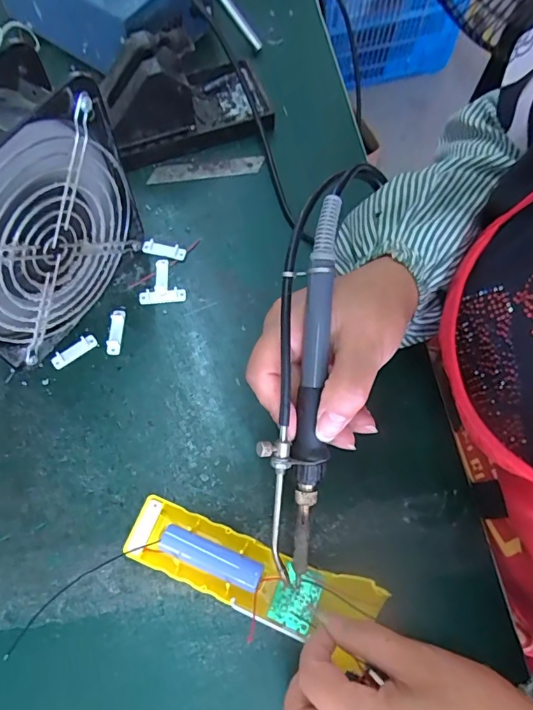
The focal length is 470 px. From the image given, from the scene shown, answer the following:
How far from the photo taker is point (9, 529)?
29.6 centimetres

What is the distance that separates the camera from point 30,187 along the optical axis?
0.855 ft

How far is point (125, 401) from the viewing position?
33.9 centimetres

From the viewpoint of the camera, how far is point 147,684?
264 mm

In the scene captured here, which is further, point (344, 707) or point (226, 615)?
point (226, 615)

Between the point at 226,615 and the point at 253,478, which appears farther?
the point at 253,478

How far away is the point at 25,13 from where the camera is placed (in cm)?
47.9

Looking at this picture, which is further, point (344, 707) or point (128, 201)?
point (128, 201)

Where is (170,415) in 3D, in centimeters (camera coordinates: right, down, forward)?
(-7.2, 4.6, 33.7)

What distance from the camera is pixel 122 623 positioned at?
27.6 centimetres

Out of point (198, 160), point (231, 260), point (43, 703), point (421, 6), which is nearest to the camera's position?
point (43, 703)

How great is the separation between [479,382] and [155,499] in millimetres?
211

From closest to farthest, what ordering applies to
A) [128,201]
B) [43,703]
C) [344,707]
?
[344,707]
[43,703]
[128,201]

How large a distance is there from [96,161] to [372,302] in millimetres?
189

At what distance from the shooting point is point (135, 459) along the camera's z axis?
322mm

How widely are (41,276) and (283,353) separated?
174mm

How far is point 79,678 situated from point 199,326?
0.256 m

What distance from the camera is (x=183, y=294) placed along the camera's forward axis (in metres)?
0.379

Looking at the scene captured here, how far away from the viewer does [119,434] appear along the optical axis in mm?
329

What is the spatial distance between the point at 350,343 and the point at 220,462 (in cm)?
13.5

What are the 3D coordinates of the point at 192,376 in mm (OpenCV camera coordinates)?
(-57, 18, 351)

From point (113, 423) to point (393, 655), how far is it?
0.230 metres

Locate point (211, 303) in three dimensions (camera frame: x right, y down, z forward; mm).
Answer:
(-46, -39, 378)
